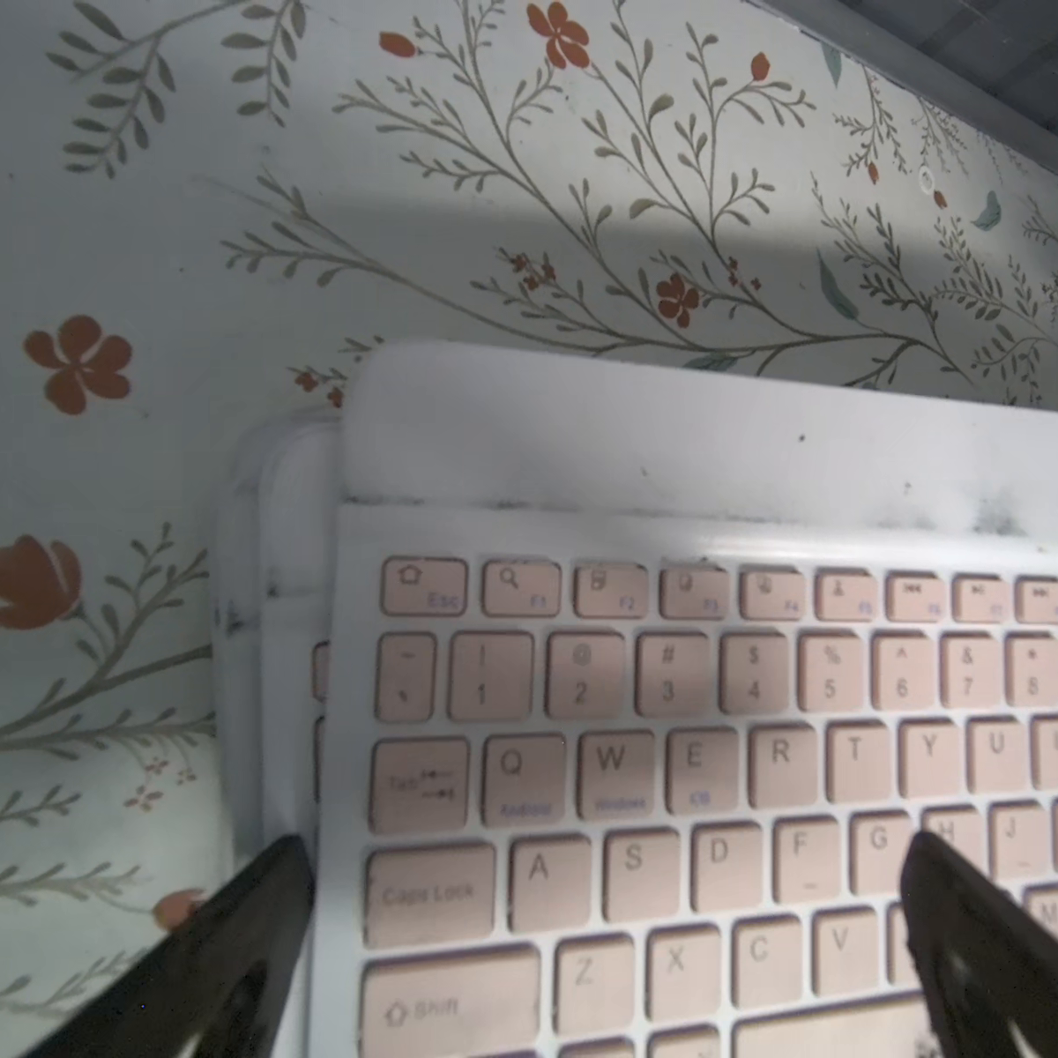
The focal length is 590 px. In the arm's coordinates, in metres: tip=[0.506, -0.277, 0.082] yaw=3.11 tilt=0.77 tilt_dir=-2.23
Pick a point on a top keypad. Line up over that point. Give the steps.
Top keypad: pixel (810, 733)
Going straight down, the gripper lands at: (572, 840)
Gap right in the image ≈ 0.045 m
Gap up in the image ≈ 0.015 m
Image right, in the arm's axes = (cos(yaw), sin(yaw)) = (cos(3.11), sin(3.11)) = (-1.000, 0.032)
Image up, in the arm's axes = (-sin(yaw), cos(yaw)) = (-0.032, -1.000)
Move = gap right × image right + gap up × image up = 0.045 × (-1.000, 0.032) + 0.015 × (-0.032, -1.000) = (-0.045, -0.014) m
New position = tip + move = (0.506, -0.277) + (-0.045, -0.014) = (0.461, -0.291) m
Distance to move = √((-0.045)² + (-0.014)²) = 0.047 m
Lined up before the move (within 0.02 m)? 0.047 ≥ 0.02, so no
